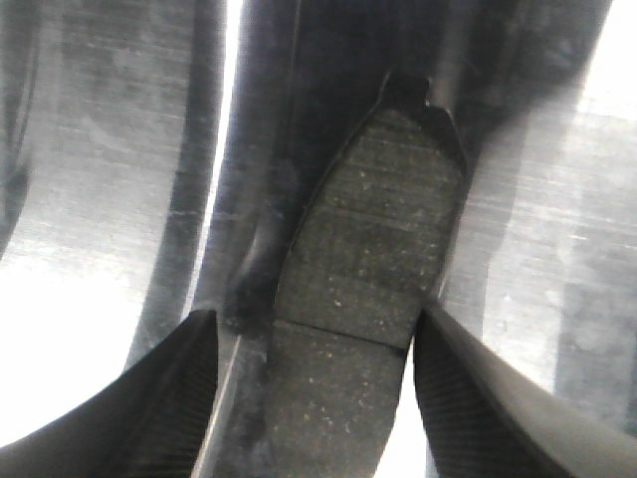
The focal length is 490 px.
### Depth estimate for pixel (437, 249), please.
11.5 centimetres

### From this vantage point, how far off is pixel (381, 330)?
11.9 centimetres

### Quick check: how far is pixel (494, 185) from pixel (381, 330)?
4.5 centimetres

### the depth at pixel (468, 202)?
12.4 centimetres

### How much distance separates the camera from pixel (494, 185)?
12.2 centimetres

